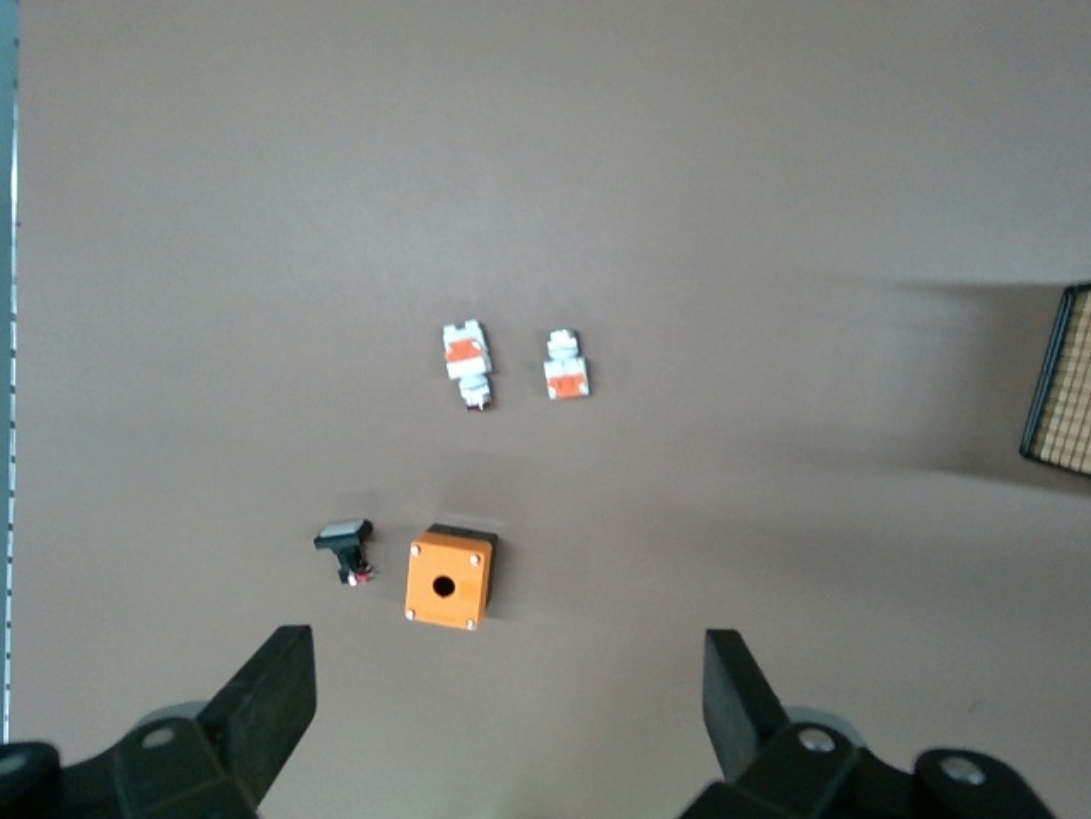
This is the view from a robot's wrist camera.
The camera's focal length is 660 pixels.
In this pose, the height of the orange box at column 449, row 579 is 6cm.
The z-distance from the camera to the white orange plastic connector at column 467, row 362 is 63cm.
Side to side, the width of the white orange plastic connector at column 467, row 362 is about 4cm.
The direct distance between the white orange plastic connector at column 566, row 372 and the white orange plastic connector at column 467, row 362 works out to 10cm.
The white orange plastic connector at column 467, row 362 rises 3cm from the tabletop.
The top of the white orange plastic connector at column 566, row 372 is 3cm above the tabletop.
